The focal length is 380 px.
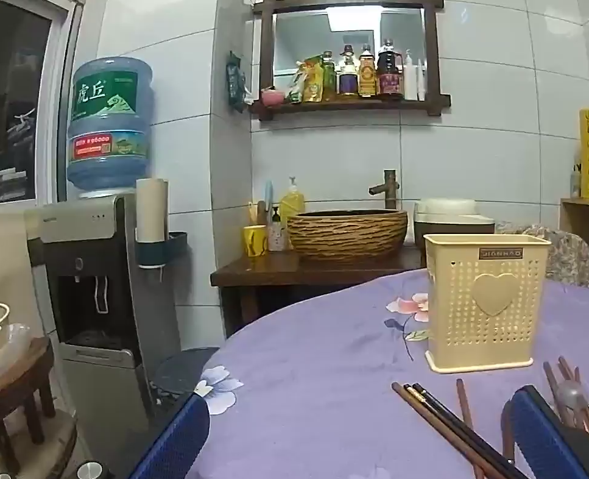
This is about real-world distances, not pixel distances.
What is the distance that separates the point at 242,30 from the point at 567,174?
145.9cm

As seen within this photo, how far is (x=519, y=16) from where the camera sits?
1.209 m

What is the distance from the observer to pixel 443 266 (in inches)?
14.61

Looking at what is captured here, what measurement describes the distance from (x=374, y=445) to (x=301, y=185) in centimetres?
126.5

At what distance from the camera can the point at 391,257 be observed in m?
1.104

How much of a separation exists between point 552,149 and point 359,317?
4.188 ft

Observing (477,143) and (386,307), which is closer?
(386,307)

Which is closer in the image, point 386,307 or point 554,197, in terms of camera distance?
point 386,307

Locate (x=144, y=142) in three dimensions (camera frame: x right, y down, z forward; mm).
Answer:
(-466, -302, 1056)

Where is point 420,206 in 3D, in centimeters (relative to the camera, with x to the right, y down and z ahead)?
(34.2, -9.6, 98.4)

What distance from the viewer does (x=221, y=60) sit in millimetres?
1139

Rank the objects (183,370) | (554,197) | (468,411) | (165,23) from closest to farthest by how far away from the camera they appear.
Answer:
(468,411) → (183,370) → (165,23) → (554,197)

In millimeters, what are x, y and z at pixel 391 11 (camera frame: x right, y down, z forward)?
(357, -971, 1326)

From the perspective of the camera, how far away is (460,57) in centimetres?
129.7

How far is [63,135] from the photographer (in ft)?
3.394

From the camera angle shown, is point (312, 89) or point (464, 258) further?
point (312, 89)

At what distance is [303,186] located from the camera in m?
1.480

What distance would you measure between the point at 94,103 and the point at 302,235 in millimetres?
737

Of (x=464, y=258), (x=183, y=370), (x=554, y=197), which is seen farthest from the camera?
(x=554, y=197)

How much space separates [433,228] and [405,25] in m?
0.955

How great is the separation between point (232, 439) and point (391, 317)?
0.358 m

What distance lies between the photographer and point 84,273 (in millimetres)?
925

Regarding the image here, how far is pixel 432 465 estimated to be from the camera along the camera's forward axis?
0.787 ft
